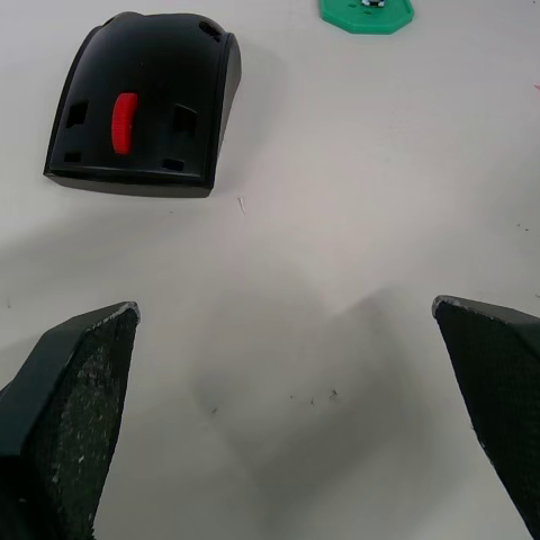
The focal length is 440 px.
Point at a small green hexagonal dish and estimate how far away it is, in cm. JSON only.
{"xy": [356, 23], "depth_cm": 21.1}
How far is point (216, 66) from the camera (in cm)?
16.1
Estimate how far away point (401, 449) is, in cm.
10.5
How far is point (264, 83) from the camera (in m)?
0.19
